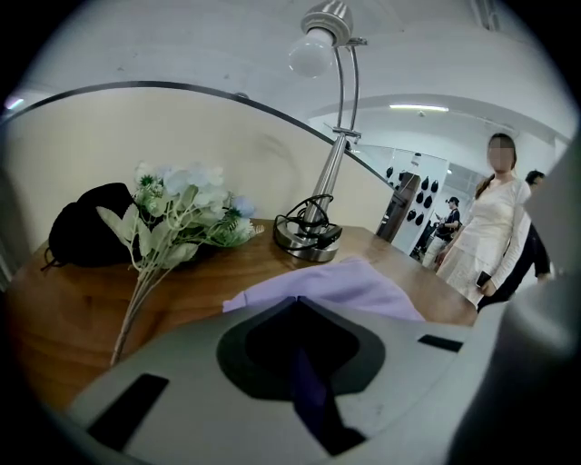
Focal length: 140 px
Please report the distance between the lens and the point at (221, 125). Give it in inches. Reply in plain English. Around 8.3 inches.
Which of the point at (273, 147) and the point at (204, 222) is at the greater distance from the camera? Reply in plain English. I think the point at (273, 147).
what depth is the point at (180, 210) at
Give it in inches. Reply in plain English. 5.1 inches or so.
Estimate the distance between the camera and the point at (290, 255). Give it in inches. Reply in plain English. Roughly 9.7 inches.
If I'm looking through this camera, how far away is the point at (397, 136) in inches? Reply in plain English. 94.3 inches from the camera.
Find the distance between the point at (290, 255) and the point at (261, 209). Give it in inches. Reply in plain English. They're about 6.3 inches apart.
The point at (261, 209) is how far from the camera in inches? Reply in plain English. About 13.5 inches from the camera.
